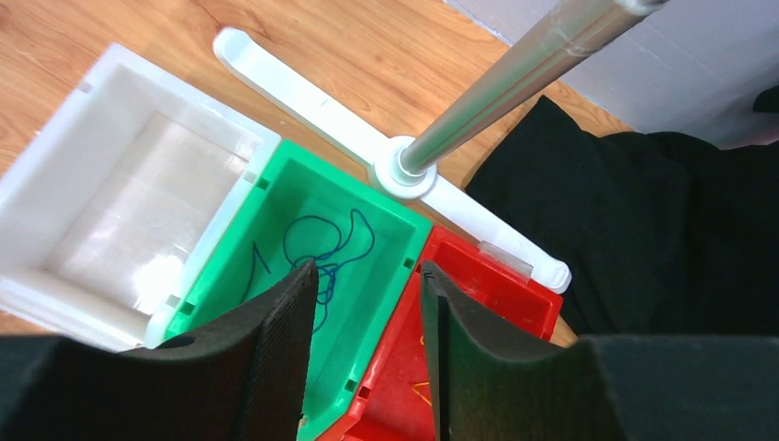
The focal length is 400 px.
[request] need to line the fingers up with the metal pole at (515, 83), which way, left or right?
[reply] right
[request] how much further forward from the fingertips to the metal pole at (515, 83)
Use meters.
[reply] 0.077 m
